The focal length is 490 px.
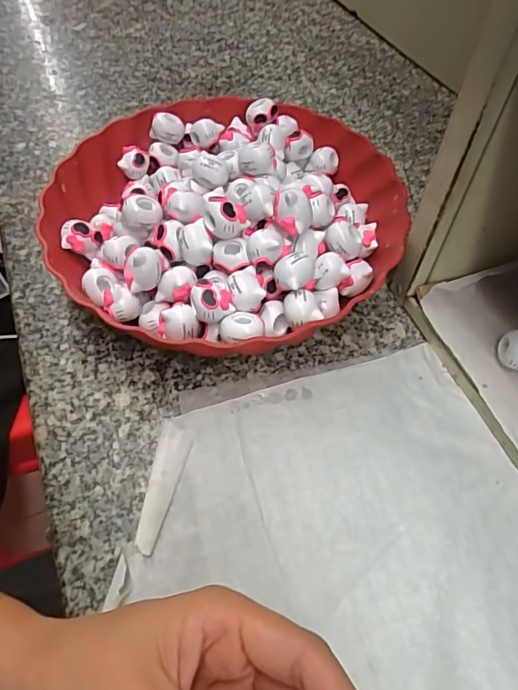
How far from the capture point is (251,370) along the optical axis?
1.010 ft

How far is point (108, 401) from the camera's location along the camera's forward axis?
0.29m

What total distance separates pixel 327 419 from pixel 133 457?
0.368 ft

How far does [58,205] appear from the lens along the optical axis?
33.7 cm

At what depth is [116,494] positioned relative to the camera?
26.3 cm

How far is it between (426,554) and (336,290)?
154mm

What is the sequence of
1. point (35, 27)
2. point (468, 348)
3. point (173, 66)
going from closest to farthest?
point (468, 348) < point (173, 66) < point (35, 27)

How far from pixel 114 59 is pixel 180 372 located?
42.6 centimetres

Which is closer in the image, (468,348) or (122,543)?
(122,543)

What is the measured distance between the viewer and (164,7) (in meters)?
0.62

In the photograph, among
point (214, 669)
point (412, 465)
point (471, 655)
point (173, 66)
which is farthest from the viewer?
point (173, 66)

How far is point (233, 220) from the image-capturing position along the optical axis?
27.8 centimetres

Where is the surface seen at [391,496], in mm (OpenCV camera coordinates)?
(70, 81, 259)

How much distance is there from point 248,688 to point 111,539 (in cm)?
11.3

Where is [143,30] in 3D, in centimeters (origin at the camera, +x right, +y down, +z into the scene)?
(-13.8, -37.6, 58.2)

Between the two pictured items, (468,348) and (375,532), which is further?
(468,348)

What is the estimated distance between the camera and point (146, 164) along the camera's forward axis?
38.1 cm

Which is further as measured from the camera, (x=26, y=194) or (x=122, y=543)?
(x=26, y=194)

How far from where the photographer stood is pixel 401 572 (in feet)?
0.78

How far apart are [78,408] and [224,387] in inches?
3.49

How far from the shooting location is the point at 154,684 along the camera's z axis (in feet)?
0.48

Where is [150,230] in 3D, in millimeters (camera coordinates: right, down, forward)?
(-72, -76, 324)

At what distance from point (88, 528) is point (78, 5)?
67.2 centimetres
